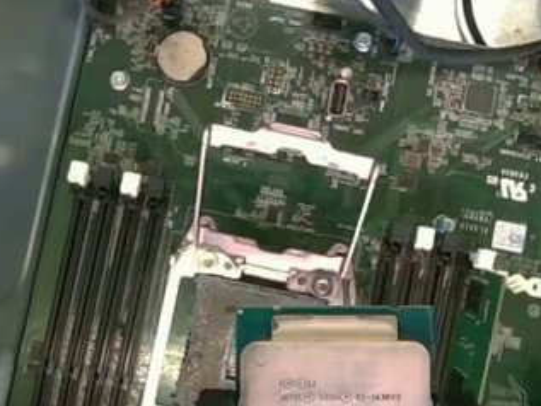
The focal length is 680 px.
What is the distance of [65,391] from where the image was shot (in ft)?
0.911

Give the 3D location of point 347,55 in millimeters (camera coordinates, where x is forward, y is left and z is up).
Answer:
(275, -32, 61)

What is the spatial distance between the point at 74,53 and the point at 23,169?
5.3 centimetres

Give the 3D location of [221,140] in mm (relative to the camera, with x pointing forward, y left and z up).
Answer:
(232, 17, 21)

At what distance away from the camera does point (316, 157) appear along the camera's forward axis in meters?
0.229

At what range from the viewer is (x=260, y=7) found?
10.84 inches

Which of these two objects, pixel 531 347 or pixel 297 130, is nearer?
pixel 297 130

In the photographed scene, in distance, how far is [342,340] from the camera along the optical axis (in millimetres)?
160

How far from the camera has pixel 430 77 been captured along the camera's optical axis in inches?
10.78

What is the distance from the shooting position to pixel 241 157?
0.276 m

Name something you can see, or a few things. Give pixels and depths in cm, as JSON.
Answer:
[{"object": "cpu cover", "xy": [273, 142], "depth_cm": 22.8}]

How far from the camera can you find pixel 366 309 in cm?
16.3

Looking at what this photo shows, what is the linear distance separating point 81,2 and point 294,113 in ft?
0.303

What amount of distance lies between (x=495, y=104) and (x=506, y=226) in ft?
0.163

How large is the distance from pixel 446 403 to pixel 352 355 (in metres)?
0.023

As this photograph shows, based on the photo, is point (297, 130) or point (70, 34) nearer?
point (297, 130)

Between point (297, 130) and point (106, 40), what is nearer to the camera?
point (297, 130)

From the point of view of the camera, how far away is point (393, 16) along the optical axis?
236 mm
